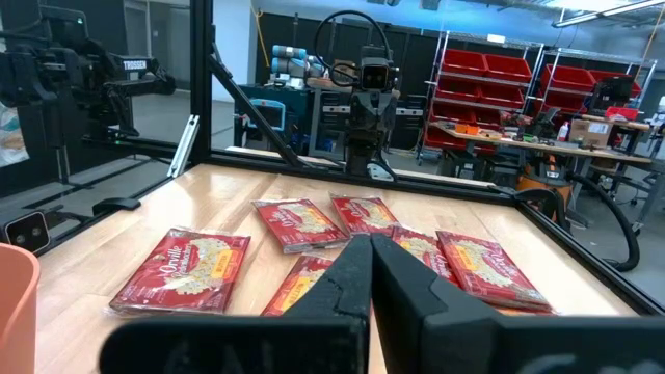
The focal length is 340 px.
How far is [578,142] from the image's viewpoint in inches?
124.64

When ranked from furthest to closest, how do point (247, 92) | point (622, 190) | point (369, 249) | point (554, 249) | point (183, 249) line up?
point (622, 190), point (247, 92), point (554, 249), point (183, 249), point (369, 249)

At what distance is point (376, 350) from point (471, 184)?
61.7 cm

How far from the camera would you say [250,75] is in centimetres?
403.9

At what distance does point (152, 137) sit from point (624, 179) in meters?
4.223

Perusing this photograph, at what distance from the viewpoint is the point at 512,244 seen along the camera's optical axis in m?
0.572

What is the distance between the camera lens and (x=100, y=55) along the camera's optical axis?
29.68 inches

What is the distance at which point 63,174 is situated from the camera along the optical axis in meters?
2.562

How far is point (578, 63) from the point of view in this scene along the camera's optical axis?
4167 mm

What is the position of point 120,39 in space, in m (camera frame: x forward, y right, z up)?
(2.519, -1.620, 1.130)

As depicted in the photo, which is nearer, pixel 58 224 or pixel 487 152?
pixel 58 224

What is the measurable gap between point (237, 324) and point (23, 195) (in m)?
3.117

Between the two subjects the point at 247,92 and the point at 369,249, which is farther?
the point at 247,92

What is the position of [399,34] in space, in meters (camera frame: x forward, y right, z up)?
(4.126, 0.813, 1.903)

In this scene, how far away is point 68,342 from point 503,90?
4.446m

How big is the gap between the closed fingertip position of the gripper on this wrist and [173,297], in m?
0.286

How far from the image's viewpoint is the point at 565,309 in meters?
0.413

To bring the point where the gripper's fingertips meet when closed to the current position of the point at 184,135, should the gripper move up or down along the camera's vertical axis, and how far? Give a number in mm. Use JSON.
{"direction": "up", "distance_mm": 131}

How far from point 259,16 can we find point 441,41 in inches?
85.28

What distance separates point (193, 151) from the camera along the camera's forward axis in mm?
734

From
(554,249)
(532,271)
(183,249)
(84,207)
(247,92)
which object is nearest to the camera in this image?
(183,249)

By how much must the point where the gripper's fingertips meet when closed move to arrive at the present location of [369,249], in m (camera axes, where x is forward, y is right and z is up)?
(-0.019, -0.001, 0.002)

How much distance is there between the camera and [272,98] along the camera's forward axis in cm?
274.5

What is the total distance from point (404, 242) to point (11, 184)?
9.336 feet

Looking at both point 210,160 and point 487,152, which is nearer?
point 210,160

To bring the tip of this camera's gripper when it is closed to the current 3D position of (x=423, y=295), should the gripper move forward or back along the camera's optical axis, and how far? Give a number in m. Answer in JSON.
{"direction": "back", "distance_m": 0.044}

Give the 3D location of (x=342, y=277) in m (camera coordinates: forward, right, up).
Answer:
(0.073, 0.002, -0.019)
